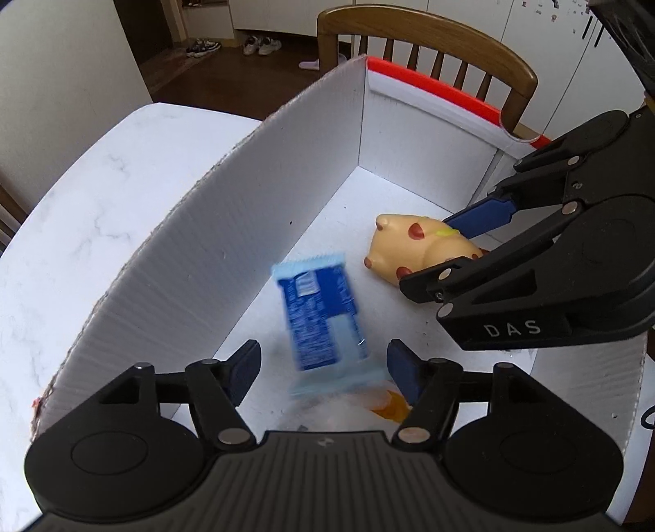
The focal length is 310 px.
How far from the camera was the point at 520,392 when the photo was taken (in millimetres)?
75

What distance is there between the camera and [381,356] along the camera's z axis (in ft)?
0.621

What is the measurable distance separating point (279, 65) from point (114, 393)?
218.3 centimetres

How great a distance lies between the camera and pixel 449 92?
0.149 m

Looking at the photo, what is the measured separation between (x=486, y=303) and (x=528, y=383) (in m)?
0.031

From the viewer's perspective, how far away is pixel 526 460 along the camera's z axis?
44 mm

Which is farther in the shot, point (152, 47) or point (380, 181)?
point (152, 47)

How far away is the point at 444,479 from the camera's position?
45 millimetres

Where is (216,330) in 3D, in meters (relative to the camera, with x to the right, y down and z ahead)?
(-0.067, 0.035, 0.179)

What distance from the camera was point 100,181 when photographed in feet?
0.882

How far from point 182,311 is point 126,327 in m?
0.035

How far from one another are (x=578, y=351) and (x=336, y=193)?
0.704 feet

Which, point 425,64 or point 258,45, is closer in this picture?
point 425,64

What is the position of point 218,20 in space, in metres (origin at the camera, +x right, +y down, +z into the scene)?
(-0.833, -1.978, 1.677)

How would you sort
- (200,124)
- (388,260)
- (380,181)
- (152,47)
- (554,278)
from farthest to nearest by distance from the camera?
1. (152,47)
2. (200,124)
3. (380,181)
4. (388,260)
5. (554,278)

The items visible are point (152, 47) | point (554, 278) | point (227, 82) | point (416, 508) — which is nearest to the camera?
point (416, 508)

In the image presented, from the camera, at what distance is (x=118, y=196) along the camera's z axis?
0.257 m

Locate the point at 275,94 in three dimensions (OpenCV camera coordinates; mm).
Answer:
(-287, -1037, 1552)

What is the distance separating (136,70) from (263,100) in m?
0.881

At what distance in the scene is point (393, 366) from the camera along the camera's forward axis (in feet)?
0.420

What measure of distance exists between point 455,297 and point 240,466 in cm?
9.7

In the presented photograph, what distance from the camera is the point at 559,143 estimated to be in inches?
4.75

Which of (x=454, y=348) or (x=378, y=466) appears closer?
(x=378, y=466)
